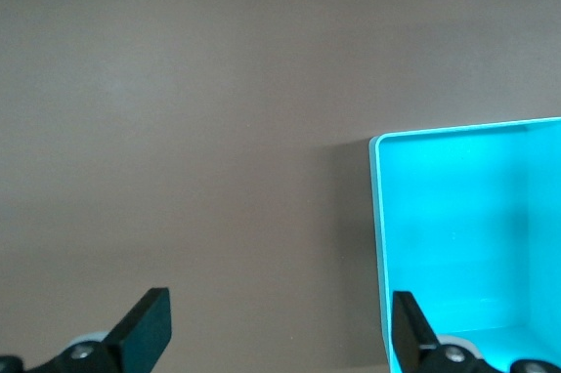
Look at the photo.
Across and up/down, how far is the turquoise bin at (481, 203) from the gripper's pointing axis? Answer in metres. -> 0.258 to the right / 0.043 down
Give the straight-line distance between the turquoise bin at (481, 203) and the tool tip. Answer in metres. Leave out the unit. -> 0.450
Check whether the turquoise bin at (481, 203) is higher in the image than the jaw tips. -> yes
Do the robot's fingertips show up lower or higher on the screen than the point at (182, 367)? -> higher
